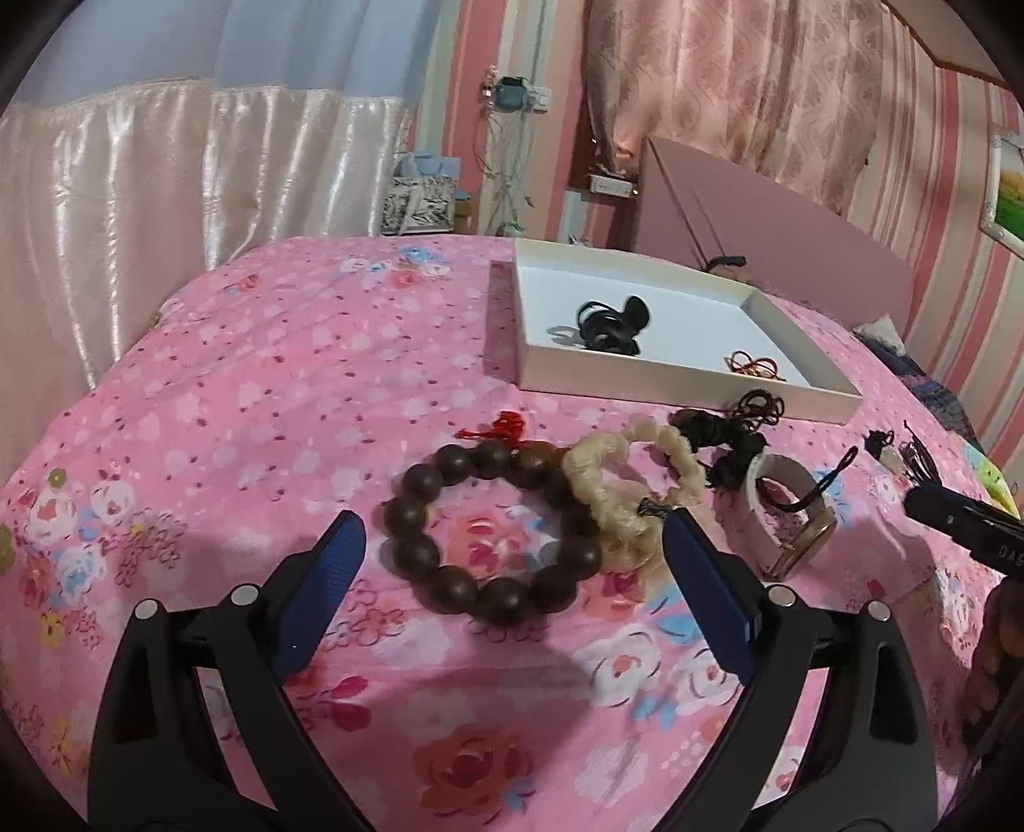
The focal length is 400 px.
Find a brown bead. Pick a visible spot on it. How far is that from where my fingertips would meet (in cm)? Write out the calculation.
Where the fingertips would meet: at (510, 512), depth ≈ 13.1 cm
Brown bead: at (421, 480), depth ≈ 16.8 cm
Ahead = object depth − fingertip depth = 16.8 − 13.1 = 3.7 cm
Right of the fingertips ≈ -3.9 cm
Down from the fingertips ≈ -0.3 cm
Distance = √(ahead² + right² + down²) = √(3.7² + (-3.9)² + (-0.3)²) = 5.4 cm
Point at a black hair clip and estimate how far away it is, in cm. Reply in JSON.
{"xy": [606, 330], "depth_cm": 28.0}
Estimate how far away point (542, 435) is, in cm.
22.0
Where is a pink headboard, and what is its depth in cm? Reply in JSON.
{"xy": [702, 206], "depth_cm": 115.2}
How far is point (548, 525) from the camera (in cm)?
17.3
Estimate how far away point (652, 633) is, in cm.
13.3
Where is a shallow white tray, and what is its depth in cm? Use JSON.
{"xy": [702, 316], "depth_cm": 40.2}
